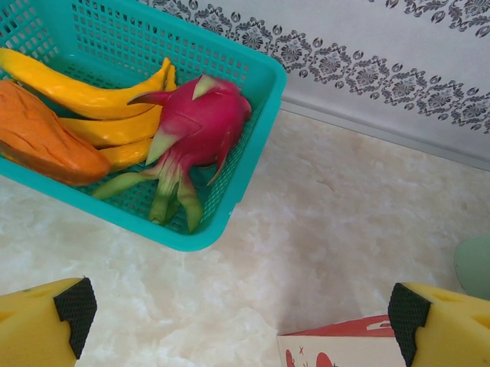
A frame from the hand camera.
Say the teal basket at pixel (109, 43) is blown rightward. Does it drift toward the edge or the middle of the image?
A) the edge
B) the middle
B)
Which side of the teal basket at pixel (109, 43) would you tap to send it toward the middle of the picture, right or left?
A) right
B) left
B)
